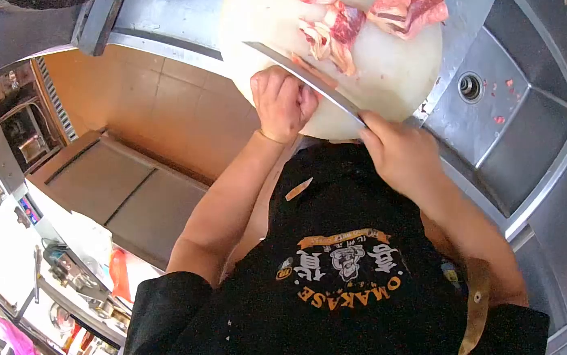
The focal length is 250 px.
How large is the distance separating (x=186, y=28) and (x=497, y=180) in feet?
3.582

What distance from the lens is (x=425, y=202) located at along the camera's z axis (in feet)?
0.905

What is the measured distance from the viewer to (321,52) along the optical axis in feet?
1.202

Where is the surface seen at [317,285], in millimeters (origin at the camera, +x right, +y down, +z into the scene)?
(38, 114, 246)

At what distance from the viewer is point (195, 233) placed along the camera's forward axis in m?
0.349

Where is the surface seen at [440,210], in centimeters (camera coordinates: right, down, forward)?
(20.3, 3.6, 27.4)

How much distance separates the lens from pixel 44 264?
1.544 metres

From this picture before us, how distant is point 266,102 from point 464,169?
733 millimetres

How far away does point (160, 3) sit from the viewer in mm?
403

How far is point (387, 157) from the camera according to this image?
0.295 metres

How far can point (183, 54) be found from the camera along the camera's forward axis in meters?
0.450

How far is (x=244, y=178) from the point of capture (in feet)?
1.269

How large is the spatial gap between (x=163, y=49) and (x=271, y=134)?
325mm

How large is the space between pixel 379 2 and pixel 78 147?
1.659 meters

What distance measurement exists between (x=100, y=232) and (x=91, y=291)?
6.640ft

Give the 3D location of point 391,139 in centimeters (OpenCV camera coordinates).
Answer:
(13.4, -4.9, 28.8)

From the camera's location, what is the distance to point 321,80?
0.369m

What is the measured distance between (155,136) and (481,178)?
161.9 cm
